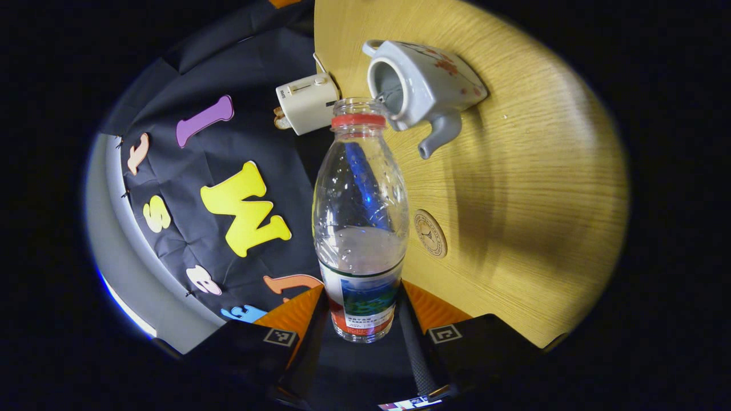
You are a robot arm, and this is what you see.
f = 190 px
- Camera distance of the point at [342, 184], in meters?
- Around 0.089 m
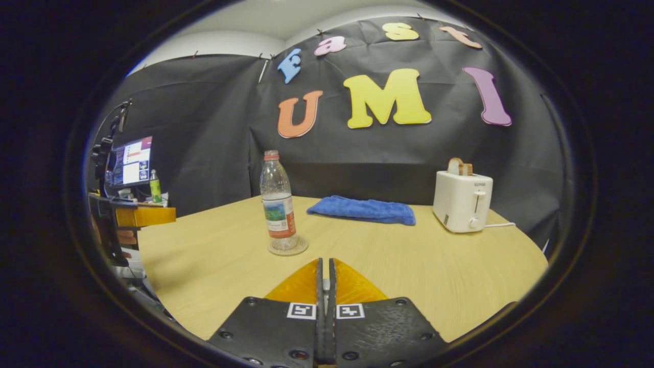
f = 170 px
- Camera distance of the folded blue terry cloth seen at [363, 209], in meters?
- Around 0.521 m
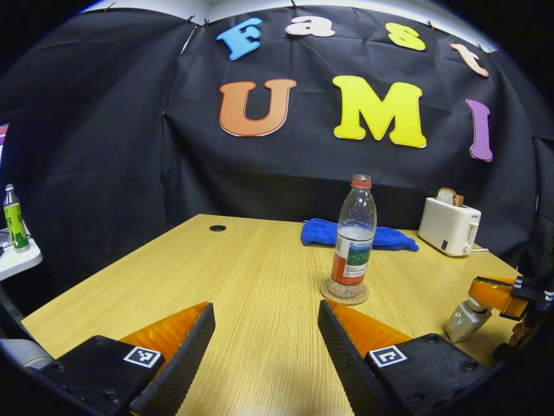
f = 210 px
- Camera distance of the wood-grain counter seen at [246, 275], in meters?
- Around 0.371 m
